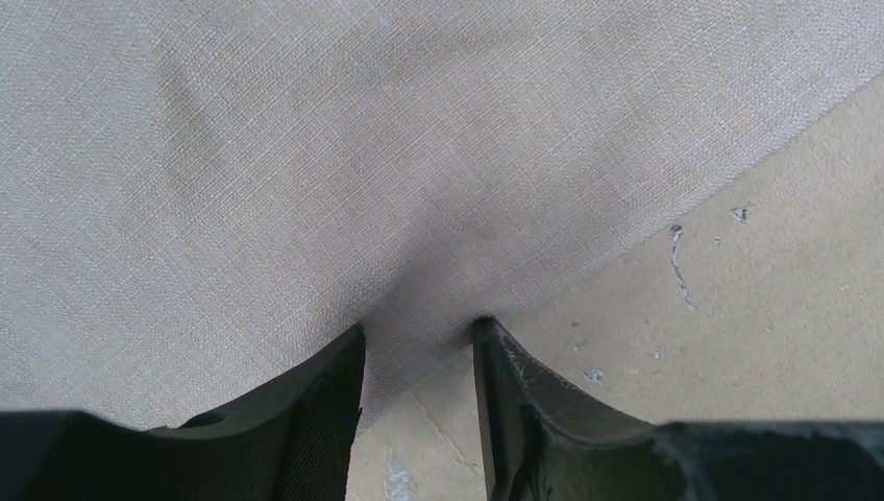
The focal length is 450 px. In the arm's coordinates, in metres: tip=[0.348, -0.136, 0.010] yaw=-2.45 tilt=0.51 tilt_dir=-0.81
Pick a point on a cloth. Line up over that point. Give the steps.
Cloth: pixel (299, 167)
Where the gripper would land: (425, 328)
Gap right in the picture: about -0.037 m
Gap up in the picture: about 0.053 m
Picture right, in the arm's axes = (cos(yaw), sin(yaw)) = (cos(-2.45), sin(-2.45)) = (-0.770, -0.638)
Picture up, in the arm's axes = (-sin(yaw), cos(yaw)) = (0.638, -0.770)
Move = gap right * picture right + gap up * picture up = -0.037 * (-0.770, -0.638) + 0.053 * (0.638, -0.770) = (0.062, -0.017) m
Target = tip + move = (0.348, -0.136) + (0.062, -0.017) = (0.410, -0.153) m
Distance to move = sqrt(0.062^2 + (-0.017)^2) = 0.064 m
Lined up to begin with (within 0.02 m)? 0.064 >= 0.02, so no
